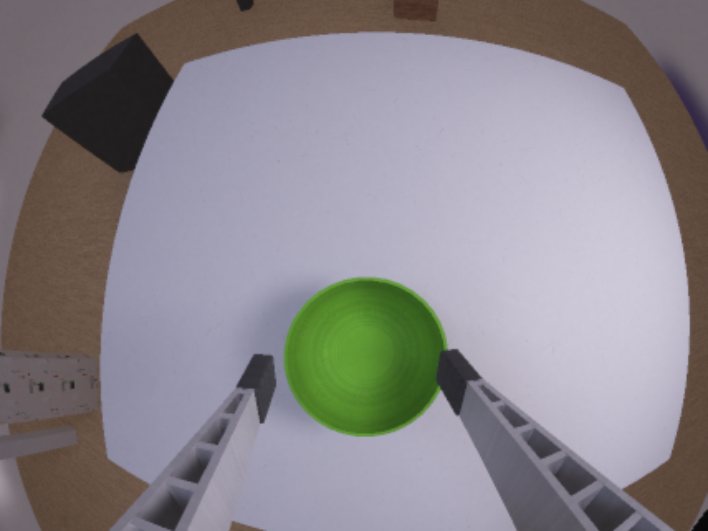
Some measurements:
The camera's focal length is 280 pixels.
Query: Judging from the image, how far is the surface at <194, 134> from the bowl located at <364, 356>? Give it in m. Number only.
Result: 0.387
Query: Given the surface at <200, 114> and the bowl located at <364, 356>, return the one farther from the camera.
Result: surface at <200, 114>
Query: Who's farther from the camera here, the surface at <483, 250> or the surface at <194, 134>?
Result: surface at <194, 134>
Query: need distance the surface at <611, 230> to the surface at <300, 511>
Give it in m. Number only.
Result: 0.526
